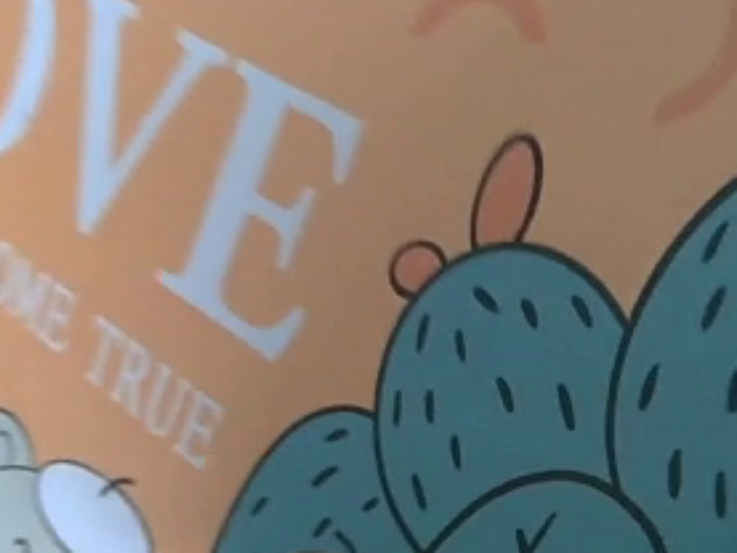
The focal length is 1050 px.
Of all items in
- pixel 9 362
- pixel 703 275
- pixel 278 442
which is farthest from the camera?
pixel 9 362

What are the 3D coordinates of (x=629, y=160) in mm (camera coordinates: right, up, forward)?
(19, 8, 81)

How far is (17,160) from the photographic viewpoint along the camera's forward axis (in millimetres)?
120

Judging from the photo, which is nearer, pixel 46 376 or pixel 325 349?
pixel 325 349

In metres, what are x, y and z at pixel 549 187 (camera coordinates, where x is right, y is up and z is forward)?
(0.014, 0.007, 0.084)

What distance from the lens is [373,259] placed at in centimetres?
9.3

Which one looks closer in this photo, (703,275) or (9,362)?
(703,275)

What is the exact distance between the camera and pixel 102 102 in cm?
11.2

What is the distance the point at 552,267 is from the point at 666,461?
0.68 inches

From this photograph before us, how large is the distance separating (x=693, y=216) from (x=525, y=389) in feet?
0.06

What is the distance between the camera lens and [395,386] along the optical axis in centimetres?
9.2

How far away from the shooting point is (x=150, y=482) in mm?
109

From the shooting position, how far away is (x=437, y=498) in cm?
9.0

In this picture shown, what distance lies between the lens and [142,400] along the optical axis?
10.9 centimetres

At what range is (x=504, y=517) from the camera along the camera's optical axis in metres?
0.09

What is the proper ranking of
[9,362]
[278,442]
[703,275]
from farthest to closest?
[9,362] → [278,442] → [703,275]

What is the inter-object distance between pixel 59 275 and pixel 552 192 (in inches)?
2.31

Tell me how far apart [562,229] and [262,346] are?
0.105 feet

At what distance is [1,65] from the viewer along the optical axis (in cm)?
12.1

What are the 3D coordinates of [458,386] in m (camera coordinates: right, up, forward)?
(0.008, -0.009, 0.089)

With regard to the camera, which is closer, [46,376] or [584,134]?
[584,134]

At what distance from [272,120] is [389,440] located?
0.104 ft
